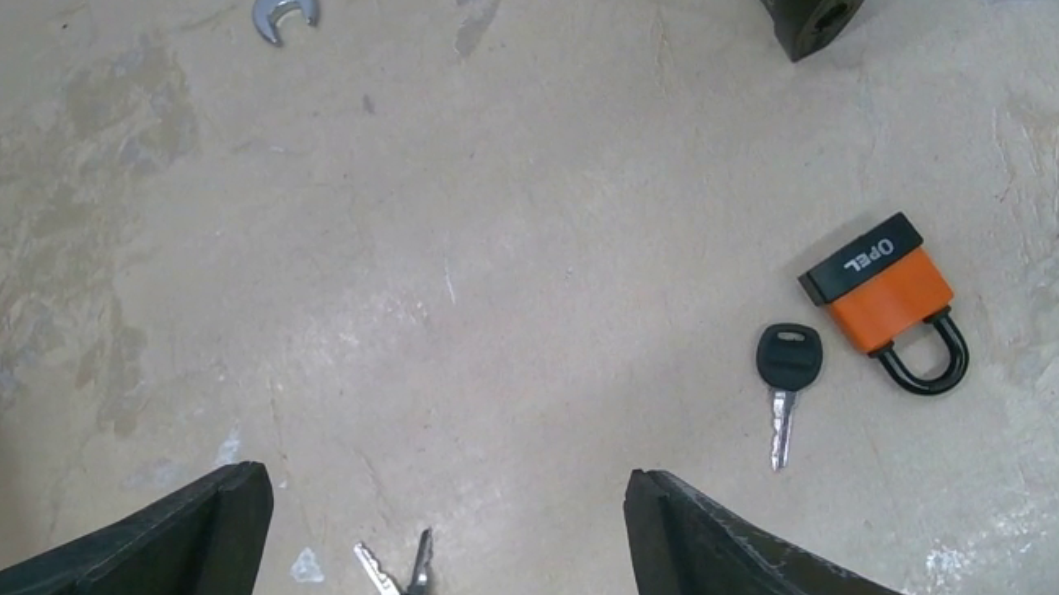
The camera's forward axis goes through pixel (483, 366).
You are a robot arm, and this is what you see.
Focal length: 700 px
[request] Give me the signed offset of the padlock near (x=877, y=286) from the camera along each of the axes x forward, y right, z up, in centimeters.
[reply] (28.1, 15.9, 3.2)
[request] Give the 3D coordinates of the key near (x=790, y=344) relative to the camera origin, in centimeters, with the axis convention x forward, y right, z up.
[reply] (30.1, 13.3, 0.9)
